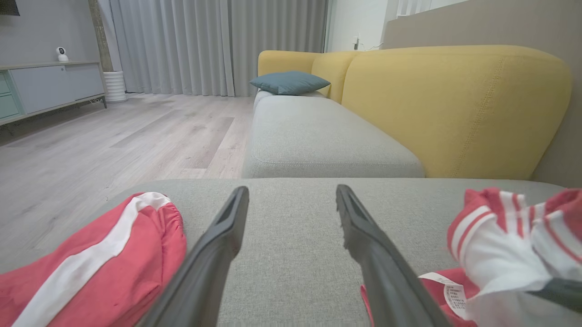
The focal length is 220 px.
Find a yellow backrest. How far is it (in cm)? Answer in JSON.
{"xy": [467, 101], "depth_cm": 59.1}
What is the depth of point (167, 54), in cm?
323.9
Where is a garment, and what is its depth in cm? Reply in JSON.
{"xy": [93, 284], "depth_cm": 18.3}
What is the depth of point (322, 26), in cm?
328.8
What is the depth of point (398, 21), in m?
1.421
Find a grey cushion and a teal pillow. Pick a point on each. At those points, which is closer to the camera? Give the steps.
Grey cushion: pixel (312, 140), depth ~ 71.9 cm
Teal pillow: pixel (289, 83), depth ~ 162.7 cm
Depths: 71.9 < 162.7
Closer: grey cushion
